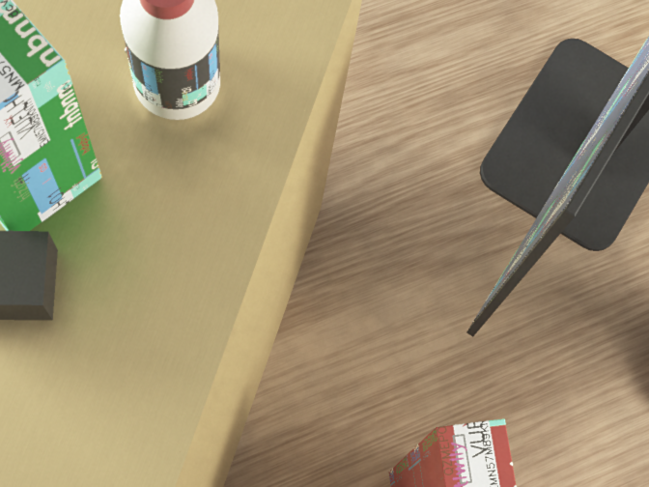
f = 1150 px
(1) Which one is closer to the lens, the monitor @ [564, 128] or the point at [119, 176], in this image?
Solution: the point at [119, 176]
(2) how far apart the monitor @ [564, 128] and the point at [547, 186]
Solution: 0.07 m
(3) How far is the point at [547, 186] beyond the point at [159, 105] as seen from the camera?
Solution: 0.58 m
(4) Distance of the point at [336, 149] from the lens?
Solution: 1.28 m
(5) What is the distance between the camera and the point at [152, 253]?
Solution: 0.68 m
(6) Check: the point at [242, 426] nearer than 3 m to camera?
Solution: yes
